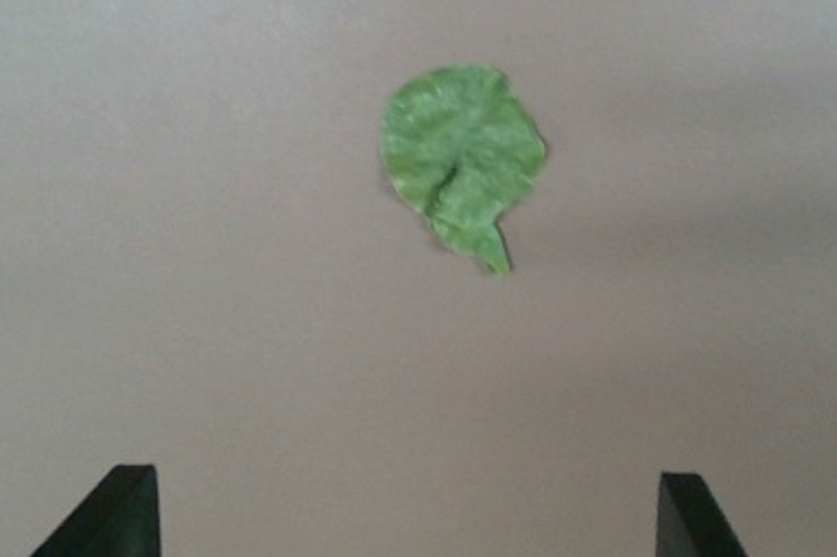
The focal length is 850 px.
Input: Jaw opening for the lettuce at 464,160 (cm)? Round it. Just the number.
Output: 11
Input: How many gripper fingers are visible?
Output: Two
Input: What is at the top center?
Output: A green, lettuce-like leaf
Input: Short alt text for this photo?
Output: Green leaf on a plain grayish-brown surface
